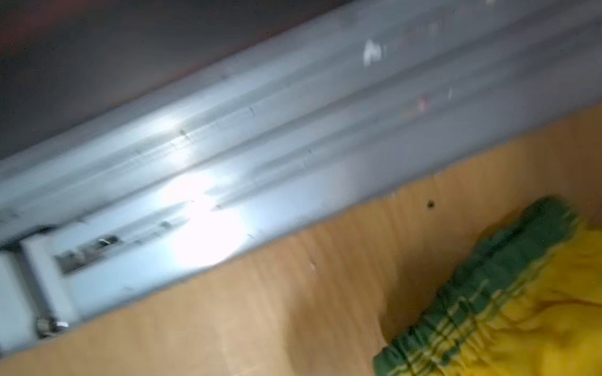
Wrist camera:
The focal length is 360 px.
| pixel (274,207) distance to camera | 148 mm |
| pixel (416,321) or pixel (107,111) nearer camera | pixel (416,321) |
| depth reading for pixel (185,363) | 150 mm |
| measured distance pixel (367,227) to pixel (416,321) | 40 mm |
| Distance (pixel (274,207), pixel (185,363)) | 70 mm |
